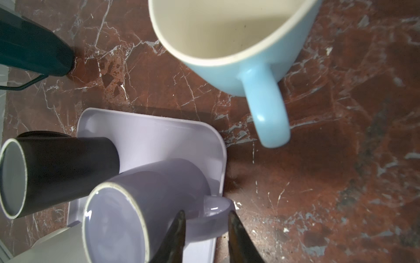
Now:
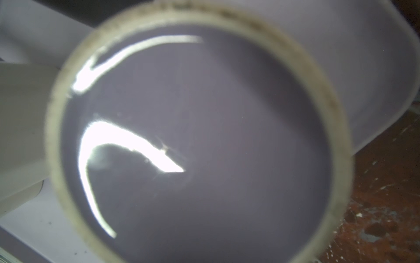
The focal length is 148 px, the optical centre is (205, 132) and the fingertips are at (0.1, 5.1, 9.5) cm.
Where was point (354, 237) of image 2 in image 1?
[302, 255]
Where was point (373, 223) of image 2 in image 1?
[303, 232]
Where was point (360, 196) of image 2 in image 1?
[270, 212]
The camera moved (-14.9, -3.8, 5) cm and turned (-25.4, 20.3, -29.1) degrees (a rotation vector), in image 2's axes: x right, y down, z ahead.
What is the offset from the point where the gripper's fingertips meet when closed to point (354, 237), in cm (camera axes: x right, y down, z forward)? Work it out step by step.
Same point in image 1: (302, 255)
Lens distortion: small
With the camera's turn undone = (302, 255) rotated by (25.4, -20.3, 29.1) degrees = (192, 176)
Shift in x = 192 - 354 = -162 px
Pixels from centre = 192 - 205 = -13 px
Depth = (focal length × move right - pixels from centre × move ahead) / shift = (148 × (-14.9) - (-13) × 5) / (-162) = (-2205.2 - (-65)) / (-162) = -2140.2 / (-162) = 13.2 cm
Right of the camera ≈ 13.4 cm
Down from the camera ≈ 8.7 cm
From the fingertips = (right, down, depth) - fingertips = (13.4, 8.7, 13.2) - (0.1, 5.1, 9.5) = (13.3, 3.6, 3.7) cm
If I closed now, would that point be between the fingertips? no
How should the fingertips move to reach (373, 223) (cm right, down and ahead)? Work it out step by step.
Same point in image 1: (303, 232)
Lens distortion: small
With the camera's turn undone = (303, 232) rotated by (25.4, -20.3, 29.1) degrees = (201, 165)
Shift in x = 201 - 373 = -172 px
Pixels from centre = 201 - 205 = -4 px
Depth = (focal length × move right - pixels from centre × move ahead) / shift = (148 × (-14.9) - (-4) × 5) / (-172) = (-2205.2 - (-20)) / (-172) = -2185.2 / (-172) = 12.7 cm
Right of the camera ≈ 14.5 cm
Down from the camera ≈ 7.3 cm
From the fingertips = (right, down, depth) - fingertips = (14.5, 7.3, 12.7) - (0.1, 5.1, 9.5) = (14.4, 2.2, 3.2) cm
If I closed now, would that point be between the fingertips? no
